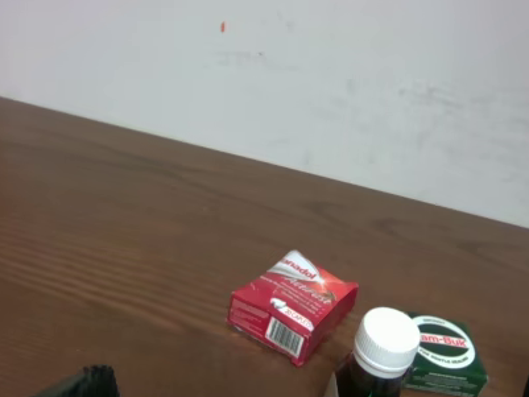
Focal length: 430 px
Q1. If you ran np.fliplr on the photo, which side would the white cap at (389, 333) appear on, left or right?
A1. Left.

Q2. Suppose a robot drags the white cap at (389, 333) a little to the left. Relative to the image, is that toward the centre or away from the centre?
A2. Toward the centre.

